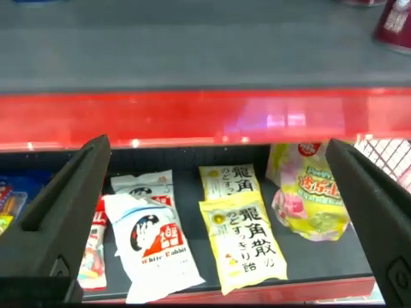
Of the spot at [121, 120] and the spot at [276, 216], which lies nearer to the camera? Answer in a sentence.
Looking at the spot at [121, 120] and the spot at [276, 216], what sits nearer the lens is the spot at [121, 120].
At what distance from the camera does the snack bags at [243, 231] appear? Roughly is fine. Answer in a sentence.
In camera coordinates, the snack bags at [243, 231] has a depth of 0.54 m.
From the camera's point of view, how much farther is the spot at [201, 40] than the spot at [184, 141]? Roughly is fine. Answer in a sentence.
Measured from the camera, the spot at [201, 40] sits behind the spot at [184, 141] by 0.05 m.
What is the direct line distance between the spot at [201, 40] and the snack bags at [243, 231]? Roughly is fine. Answer in a sentence.
The 3D distance between the spot at [201, 40] and the snack bags at [243, 231] comes to 0.38 m.
closest to cam between the spot at [403, 166] and the spot at [257, 173]? Answer in a sentence.
Depth-wise, of the spot at [403, 166] and the spot at [257, 173], the nearer is the spot at [403, 166].
Along the viewing direction, how far away is the spot at [227, 216]? Roughly is fine. Answer in a sentence.
Looking through the camera, the spot at [227, 216] is about 0.57 m away.
